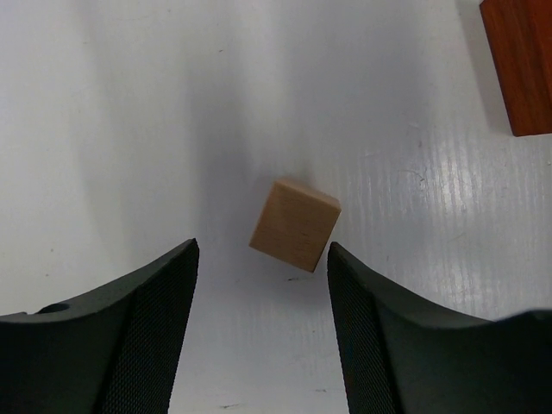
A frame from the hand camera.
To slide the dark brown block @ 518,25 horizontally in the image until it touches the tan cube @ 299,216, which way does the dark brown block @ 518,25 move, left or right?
left
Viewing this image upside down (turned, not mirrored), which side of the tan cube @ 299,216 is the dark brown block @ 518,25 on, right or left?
left
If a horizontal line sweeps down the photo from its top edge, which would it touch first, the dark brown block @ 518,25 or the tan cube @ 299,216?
the dark brown block
